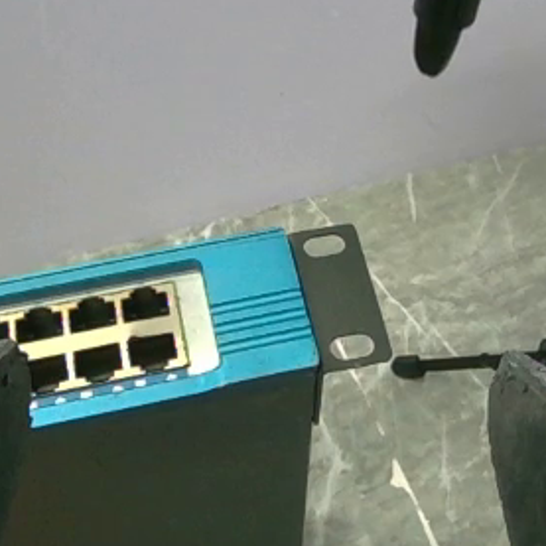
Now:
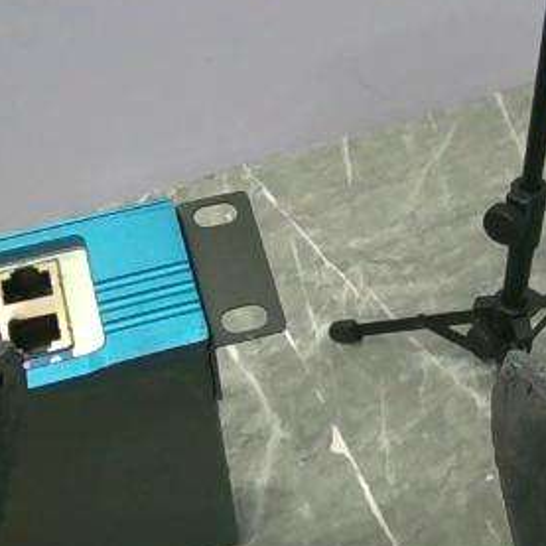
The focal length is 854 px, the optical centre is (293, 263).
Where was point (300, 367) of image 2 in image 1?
[362, 400]
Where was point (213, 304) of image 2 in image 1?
[323, 331]
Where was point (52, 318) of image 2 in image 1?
[169, 337]
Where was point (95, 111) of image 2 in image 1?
[169, 140]
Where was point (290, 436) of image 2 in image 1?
[351, 468]
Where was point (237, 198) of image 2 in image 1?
[345, 230]
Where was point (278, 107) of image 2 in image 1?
[346, 142]
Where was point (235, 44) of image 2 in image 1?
[308, 80]
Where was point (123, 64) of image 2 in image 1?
[199, 95]
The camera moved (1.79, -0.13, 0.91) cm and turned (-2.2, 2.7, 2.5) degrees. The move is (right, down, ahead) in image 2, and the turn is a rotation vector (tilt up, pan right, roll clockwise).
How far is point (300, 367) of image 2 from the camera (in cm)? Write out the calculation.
Match in image 1: (362, 400)
Lens distortion: small
With the camera's turn undone = (362, 400) rotated by (2.2, -2.7, -2.5) degrees = (327, 364)
Shift in x = 327 - 300 = 27 px
Pixels from centre = 327 - 293 = 34 px
Depth = (focal length * move right - pixels from centre * move ahead) / shift = (854 * 1.79 - 34 * 0.91) / 27 = (1528.66 - 30.94) / 27 = 1497.72 / 27 = 55.5 cm
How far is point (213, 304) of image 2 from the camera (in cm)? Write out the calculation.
Match in image 1: (323, 331)
Lens distortion: small
With the camera's turn undone = (323, 331) rotated by (2.2, -2.7, -2.5) degrees = (285, 298)
Shift in x = 285 - 213 = 72 px
Pixels from centre = 285 - 293 = -8 px
Depth = (focal length * move right - pixels from centre * move ahead) / shift = (854 * 1.79 - (-8) * 0.91) / 72 = (1528.66 - (-7.28)) / 72 = 1535.94 / 72 = 21.3 cm
